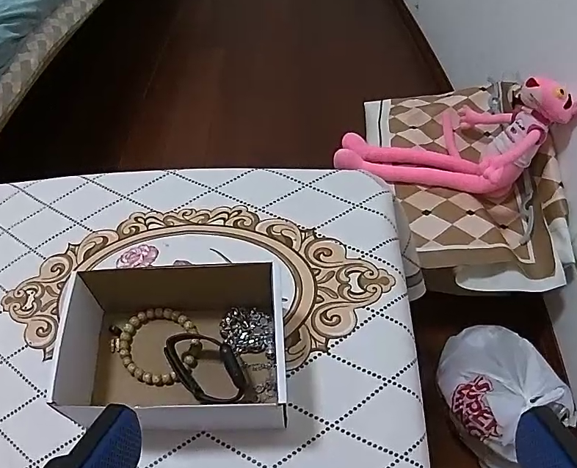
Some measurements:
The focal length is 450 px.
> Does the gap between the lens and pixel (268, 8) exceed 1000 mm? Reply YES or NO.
YES
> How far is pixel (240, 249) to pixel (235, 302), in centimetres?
Just about 7.2 cm.
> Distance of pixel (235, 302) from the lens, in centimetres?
Maybe 40.6 cm.
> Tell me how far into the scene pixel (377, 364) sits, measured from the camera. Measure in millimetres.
It's roughly 380 mm from the lens.
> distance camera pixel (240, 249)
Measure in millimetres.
Maybe 461 mm.
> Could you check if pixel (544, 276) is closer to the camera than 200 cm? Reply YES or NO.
YES
